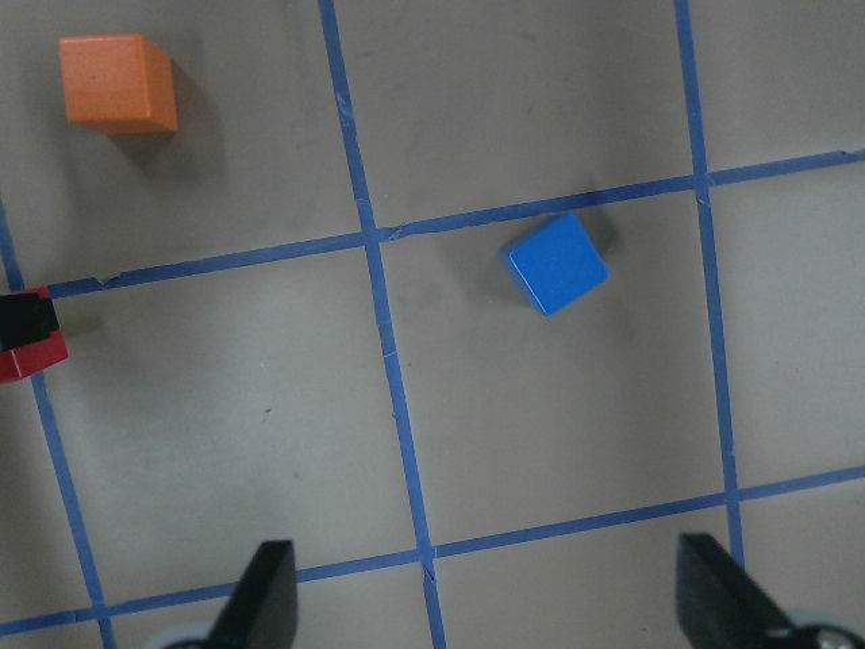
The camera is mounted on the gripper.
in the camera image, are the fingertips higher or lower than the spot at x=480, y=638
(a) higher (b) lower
(a) higher
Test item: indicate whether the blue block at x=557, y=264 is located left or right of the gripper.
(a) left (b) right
(b) right
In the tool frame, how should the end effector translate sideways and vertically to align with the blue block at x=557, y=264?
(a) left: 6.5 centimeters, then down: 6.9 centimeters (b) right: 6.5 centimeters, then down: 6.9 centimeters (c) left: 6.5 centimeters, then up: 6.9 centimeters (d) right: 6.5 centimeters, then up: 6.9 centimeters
(d) right: 6.5 centimeters, then up: 6.9 centimeters
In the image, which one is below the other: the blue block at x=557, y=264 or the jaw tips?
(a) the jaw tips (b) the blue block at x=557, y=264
(a) the jaw tips
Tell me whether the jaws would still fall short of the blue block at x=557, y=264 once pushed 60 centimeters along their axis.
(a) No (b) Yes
(a) No
